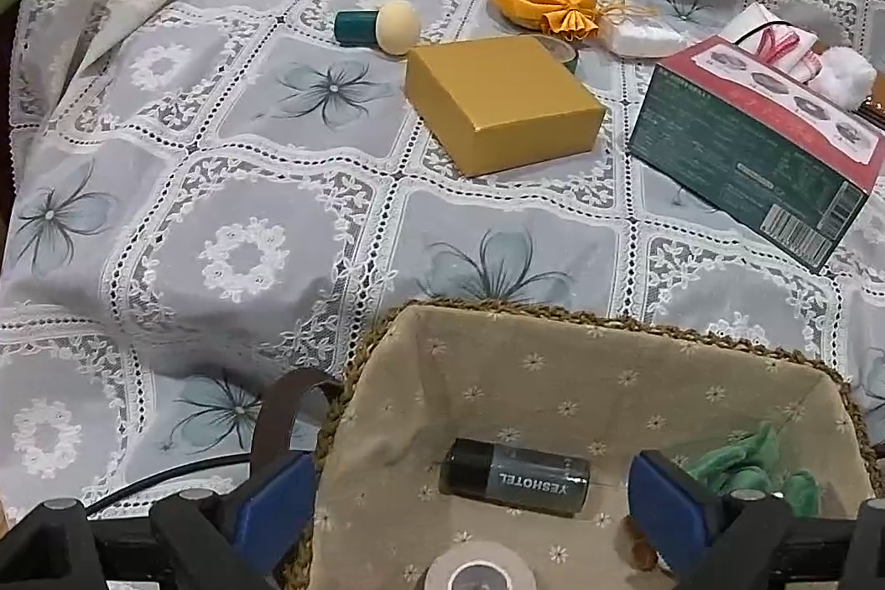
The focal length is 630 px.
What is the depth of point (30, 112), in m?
0.324
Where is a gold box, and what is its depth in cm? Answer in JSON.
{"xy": [504, 113], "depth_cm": 31.5}
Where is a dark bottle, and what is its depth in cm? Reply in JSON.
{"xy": [517, 478], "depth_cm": 29.5}
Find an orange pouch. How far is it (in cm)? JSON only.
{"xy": [542, 0], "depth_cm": 42.9}
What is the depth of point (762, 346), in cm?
28.7
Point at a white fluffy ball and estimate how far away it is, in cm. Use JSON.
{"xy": [844, 75], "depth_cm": 41.8}
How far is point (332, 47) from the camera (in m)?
0.389
